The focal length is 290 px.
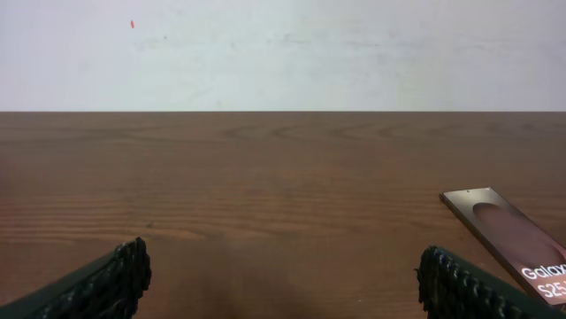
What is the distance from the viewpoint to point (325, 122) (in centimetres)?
57.1

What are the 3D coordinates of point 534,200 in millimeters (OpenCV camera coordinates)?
(340, 56, 388)

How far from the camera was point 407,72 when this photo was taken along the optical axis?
0.589 metres

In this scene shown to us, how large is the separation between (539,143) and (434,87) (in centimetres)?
21.5

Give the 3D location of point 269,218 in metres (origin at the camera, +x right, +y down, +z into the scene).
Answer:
(-0.019, 0.069, 0.341)

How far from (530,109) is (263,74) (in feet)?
2.086

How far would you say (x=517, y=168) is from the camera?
45.7cm

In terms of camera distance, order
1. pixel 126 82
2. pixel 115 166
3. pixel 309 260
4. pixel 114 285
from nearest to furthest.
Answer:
pixel 114 285 < pixel 309 260 < pixel 115 166 < pixel 126 82

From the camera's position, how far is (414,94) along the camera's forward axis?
0.616 metres

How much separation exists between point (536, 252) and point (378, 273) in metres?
0.173

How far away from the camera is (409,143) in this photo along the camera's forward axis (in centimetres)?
51.1

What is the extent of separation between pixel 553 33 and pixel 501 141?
0.875 feet

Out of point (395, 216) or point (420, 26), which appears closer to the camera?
point (395, 216)

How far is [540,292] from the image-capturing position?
0.261 meters

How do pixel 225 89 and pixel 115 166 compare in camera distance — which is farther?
pixel 225 89

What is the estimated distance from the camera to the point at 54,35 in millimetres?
476

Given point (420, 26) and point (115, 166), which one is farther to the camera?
point (420, 26)

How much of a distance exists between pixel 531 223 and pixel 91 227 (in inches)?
19.94

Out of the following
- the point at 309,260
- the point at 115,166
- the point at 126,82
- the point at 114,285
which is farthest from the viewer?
the point at 126,82

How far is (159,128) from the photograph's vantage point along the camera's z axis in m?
0.517

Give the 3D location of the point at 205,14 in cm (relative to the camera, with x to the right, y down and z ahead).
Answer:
(-13.7, -24.8, 48.8)

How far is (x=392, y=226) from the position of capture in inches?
13.31

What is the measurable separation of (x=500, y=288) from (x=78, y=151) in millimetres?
529
